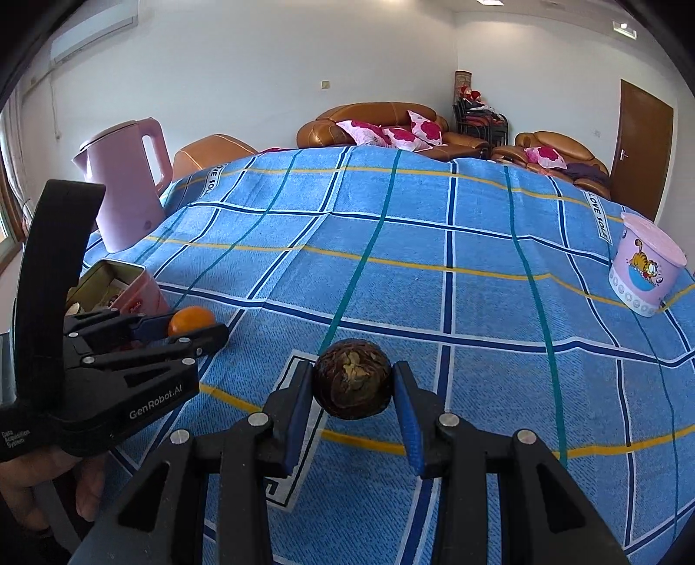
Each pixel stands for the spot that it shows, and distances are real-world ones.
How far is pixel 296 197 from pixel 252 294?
7.06 inches

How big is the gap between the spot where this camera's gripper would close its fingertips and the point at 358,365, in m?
0.03

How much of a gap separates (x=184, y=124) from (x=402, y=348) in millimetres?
2357

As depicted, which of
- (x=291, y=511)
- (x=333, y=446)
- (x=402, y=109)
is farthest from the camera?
(x=402, y=109)

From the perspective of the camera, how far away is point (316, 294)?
0.682 ft

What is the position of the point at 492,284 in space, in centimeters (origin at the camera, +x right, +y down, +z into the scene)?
(12.0, -1.2, 20.2)

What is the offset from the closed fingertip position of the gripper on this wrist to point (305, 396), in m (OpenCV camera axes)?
(-0.018, 0.001, -0.032)

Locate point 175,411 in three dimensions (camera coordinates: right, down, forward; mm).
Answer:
(-113, 73, 135)

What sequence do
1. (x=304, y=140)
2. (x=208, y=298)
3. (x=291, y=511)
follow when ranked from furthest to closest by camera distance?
(x=304, y=140) > (x=208, y=298) > (x=291, y=511)

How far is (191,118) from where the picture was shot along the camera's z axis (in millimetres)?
1482

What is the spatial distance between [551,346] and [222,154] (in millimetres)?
1281

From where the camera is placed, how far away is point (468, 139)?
101.15 inches

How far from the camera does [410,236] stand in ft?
0.88

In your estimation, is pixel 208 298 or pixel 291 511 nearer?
pixel 291 511

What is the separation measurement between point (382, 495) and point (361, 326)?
0.11 m

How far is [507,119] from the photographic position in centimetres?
269.2

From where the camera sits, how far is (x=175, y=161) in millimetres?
1058

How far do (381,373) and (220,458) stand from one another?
7.1 centimetres

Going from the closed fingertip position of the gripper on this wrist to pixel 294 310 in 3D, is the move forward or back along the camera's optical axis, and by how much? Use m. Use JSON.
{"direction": "forward", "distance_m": 0.067}

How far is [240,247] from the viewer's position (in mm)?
278

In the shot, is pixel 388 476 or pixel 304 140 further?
pixel 304 140

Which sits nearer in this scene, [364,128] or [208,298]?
[208,298]

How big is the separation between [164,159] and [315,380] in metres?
0.54

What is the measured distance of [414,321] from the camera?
18.2cm

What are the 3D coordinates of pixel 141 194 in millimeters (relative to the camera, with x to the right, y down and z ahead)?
(-354, -177, 321)

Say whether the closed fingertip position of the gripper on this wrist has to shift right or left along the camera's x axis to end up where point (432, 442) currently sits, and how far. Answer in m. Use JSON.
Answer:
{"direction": "right", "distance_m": 0.023}

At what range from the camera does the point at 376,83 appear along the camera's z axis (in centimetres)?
226.5
